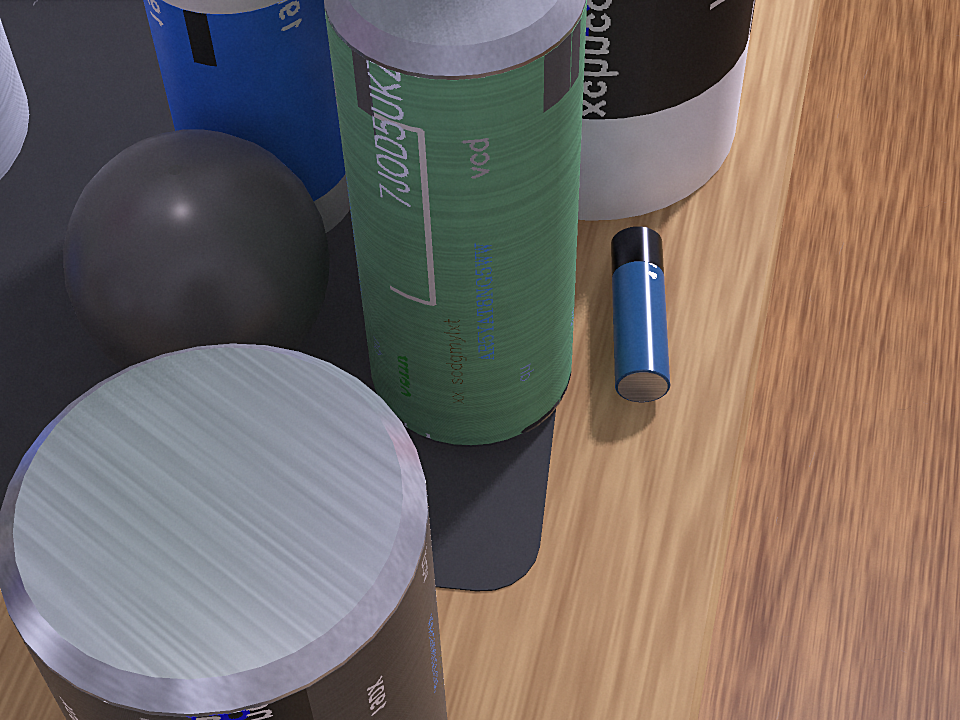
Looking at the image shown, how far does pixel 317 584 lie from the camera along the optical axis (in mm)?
255

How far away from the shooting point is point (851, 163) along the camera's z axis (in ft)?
5.05

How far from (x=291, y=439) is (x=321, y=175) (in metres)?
0.17

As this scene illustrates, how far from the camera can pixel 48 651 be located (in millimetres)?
252

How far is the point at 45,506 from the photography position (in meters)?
0.27

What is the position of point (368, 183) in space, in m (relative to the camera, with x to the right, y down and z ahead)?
(-0.024, -0.038, 0.334)

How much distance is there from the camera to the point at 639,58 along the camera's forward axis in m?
0.40

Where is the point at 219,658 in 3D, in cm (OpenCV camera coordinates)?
(-4.1, 4.7, 24.8)

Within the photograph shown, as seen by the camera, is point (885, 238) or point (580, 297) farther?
point (885, 238)

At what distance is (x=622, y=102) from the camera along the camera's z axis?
1.356 ft

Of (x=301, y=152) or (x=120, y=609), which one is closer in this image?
(x=120, y=609)

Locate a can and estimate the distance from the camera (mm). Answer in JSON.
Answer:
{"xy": [463, 203], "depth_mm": 326}

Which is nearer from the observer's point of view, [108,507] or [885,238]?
[108,507]

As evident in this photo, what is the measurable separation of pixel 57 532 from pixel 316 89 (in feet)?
0.59

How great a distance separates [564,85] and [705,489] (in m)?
0.12

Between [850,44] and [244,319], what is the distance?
1385mm

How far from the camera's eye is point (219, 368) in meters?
0.28

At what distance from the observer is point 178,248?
36.6 centimetres
